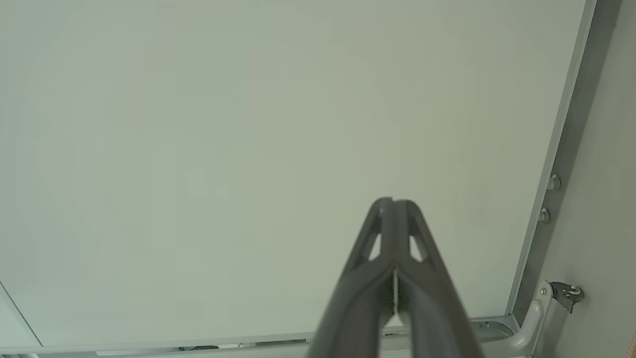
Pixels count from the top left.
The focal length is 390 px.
I want to know how far the spot at pixel (261, 283) is from the camera.
1: 388 millimetres
2: 921 millimetres
3: 252 millimetres
4: 598 millimetres
Answer: 2
Where along the depth axis is the spot at pixel (216, 157), counting from the camera?
1: 1405 millimetres
2: 765 millimetres
Answer: 2
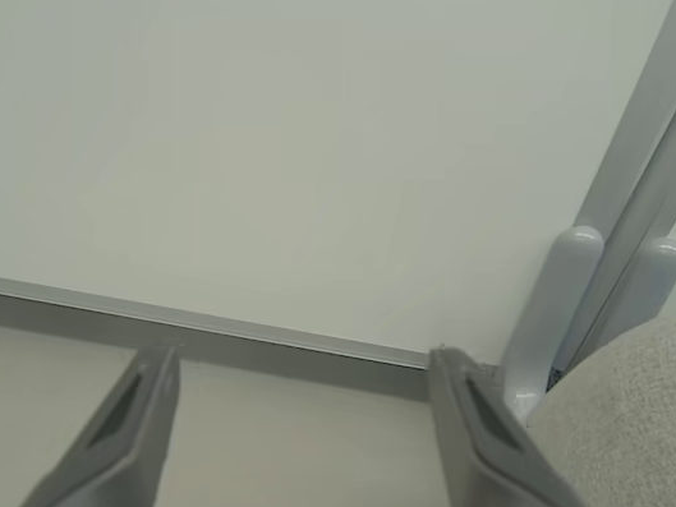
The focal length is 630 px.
I want to know how far the spot at pixel (67, 423) is from the camera.
1: 270 millimetres
2: 1084 millimetres
3: 541 millimetres
Answer: 3
Where along the depth axis is the spot at pixel (394, 45), counting from the camera?
1: 1928 millimetres
2: 939 millimetres
3: 458 millimetres
4: 3957 millimetres
Answer: 3
